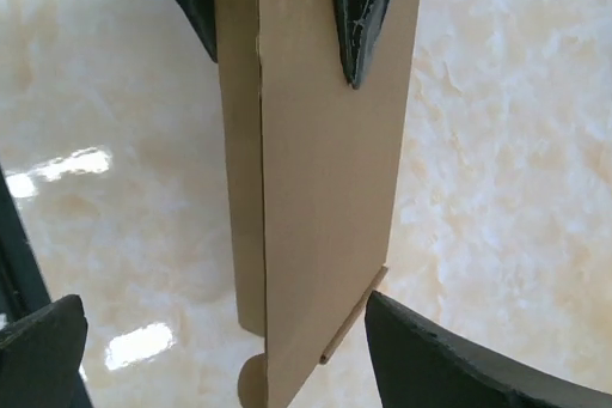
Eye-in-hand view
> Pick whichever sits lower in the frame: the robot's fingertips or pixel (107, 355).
Pixel (107, 355).
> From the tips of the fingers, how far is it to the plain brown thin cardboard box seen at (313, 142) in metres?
Roughly 0.058 metres.
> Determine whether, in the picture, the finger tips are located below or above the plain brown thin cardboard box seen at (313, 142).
Below.
